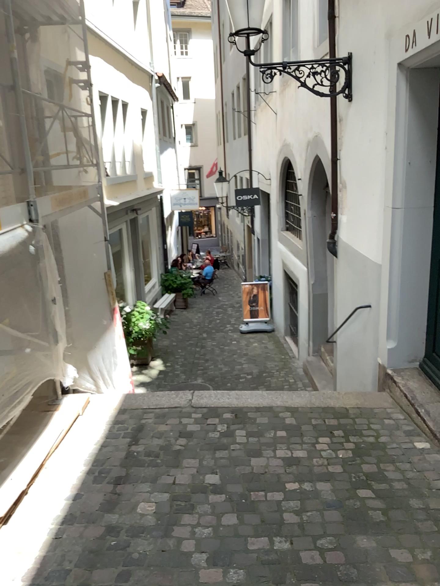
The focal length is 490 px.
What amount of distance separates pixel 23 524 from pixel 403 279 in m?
3.11

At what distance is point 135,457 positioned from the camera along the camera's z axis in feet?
10.3

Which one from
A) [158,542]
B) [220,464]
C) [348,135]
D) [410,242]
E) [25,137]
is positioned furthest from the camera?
[348,135]

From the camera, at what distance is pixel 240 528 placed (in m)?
2.33

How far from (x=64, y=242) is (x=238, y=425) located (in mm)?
2287

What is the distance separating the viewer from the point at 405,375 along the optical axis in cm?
394

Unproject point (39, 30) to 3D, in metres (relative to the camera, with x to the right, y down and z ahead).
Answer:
(-1.43, -2.06, 3.85)

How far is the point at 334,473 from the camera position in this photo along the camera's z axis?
2.83m

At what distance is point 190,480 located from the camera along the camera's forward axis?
2.82m

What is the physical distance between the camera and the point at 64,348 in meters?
4.27

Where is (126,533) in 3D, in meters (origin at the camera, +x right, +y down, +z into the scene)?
(-0.45, 1.16, 2.34)

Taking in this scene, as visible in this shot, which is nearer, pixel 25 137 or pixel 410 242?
pixel 25 137

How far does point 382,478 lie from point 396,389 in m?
1.33

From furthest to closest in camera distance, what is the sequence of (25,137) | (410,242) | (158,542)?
(410,242), (25,137), (158,542)

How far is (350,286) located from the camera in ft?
16.0

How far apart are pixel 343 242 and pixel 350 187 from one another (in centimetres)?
55

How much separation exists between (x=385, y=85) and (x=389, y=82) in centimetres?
10

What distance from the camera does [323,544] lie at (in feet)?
7.19

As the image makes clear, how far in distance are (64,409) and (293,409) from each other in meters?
1.84

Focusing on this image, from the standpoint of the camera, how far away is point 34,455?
3172 mm

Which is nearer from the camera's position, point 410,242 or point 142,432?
point 142,432

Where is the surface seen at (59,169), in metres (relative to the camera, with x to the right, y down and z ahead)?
(-1.42, -1.08, 4.32)

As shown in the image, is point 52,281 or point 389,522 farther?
point 52,281
